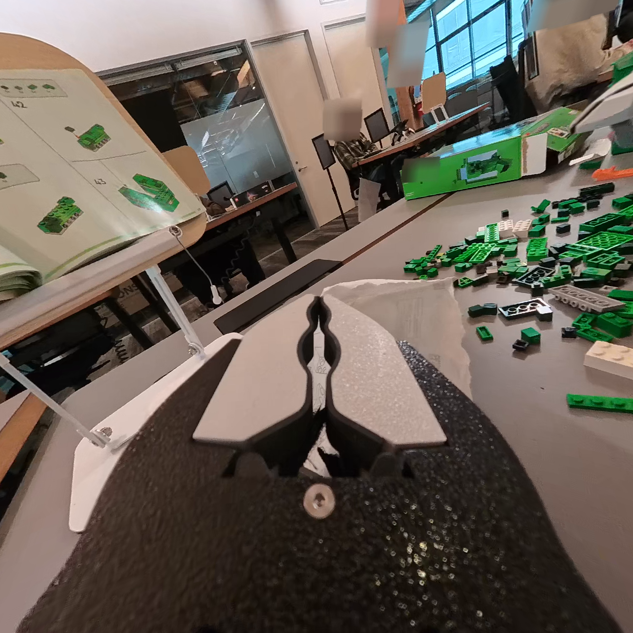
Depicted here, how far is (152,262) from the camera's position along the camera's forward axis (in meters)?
0.281

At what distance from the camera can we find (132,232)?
0.254 metres

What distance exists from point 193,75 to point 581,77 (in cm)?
367.8

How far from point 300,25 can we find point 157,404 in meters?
5.133

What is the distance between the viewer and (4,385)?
6.743 feet

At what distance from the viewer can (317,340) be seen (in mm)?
239

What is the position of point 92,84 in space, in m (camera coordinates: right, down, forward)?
(-0.243, -0.251, 0.287)

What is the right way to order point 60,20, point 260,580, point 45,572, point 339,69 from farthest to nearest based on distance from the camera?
point 339,69 > point 60,20 > point 45,572 > point 260,580

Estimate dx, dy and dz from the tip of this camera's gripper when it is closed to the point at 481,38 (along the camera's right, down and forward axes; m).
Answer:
(2.924, -4.935, 4.572)

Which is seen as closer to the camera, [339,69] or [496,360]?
[496,360]

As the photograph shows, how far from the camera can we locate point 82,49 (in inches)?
101.20

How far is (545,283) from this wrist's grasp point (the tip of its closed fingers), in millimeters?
229

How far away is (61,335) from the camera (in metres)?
1.301

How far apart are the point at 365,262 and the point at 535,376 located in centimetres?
32.0

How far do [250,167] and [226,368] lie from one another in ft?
13.948

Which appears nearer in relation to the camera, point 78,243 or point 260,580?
point 260,580

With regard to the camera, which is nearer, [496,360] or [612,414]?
[612,414]

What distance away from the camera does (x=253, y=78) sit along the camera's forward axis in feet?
11.336

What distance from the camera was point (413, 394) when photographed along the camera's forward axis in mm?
76

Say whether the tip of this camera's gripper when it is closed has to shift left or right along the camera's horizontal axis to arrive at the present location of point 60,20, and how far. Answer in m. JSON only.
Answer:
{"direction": "left", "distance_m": 2.360}

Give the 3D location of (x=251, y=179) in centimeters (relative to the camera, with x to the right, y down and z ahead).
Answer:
(-90.9, -191.7, 372.5)

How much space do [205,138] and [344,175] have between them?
2.133m

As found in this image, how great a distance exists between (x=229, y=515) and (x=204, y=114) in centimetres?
431.1

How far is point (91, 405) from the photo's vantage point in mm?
399

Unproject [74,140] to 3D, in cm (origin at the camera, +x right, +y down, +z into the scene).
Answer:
(-23.1, -16.7, 25.3)

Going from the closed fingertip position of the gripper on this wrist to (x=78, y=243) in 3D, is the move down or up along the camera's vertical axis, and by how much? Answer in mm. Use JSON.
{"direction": "up", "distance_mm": 51}

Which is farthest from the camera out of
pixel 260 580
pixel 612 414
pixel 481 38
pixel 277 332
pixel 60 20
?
pixel 481 38
